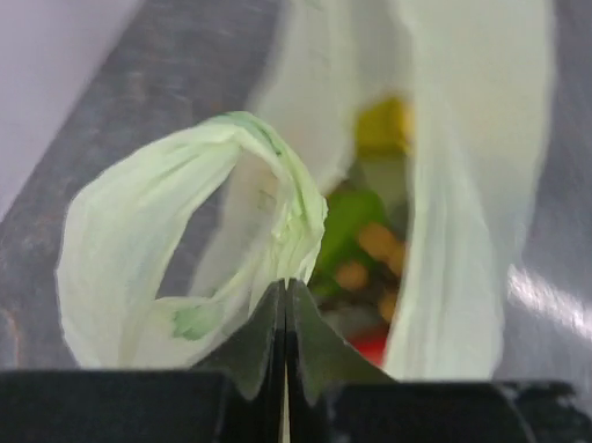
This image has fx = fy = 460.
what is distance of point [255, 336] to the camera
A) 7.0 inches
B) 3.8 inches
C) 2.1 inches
B) 3.8 inches
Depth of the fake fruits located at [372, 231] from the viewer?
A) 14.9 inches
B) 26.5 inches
A) 14.9 inches
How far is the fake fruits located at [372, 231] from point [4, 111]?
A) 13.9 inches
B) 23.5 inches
A) 13.9 inches
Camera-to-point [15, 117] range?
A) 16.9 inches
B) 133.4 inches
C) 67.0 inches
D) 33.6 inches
A) 16.9 inches
